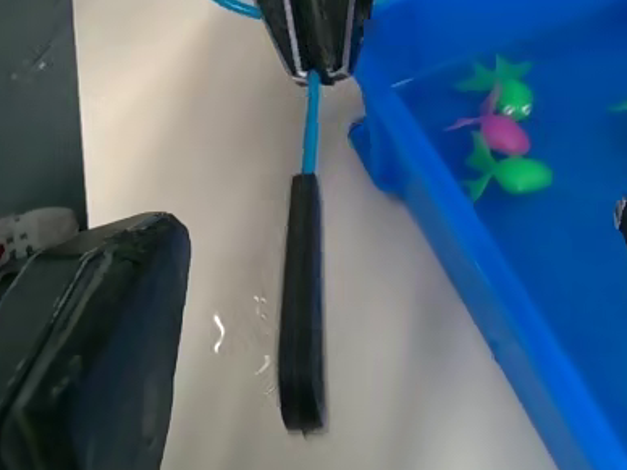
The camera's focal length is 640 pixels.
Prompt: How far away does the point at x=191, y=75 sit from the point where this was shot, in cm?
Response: 35.1 cm

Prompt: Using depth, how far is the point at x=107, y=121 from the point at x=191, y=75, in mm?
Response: 51 mm

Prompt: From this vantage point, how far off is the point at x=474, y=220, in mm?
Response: 204 mm

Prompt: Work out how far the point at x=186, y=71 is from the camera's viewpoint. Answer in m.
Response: 0.353 m

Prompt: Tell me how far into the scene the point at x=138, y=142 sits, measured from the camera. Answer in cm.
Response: 33.5 cm

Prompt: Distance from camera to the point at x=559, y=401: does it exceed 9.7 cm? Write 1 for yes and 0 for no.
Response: 1

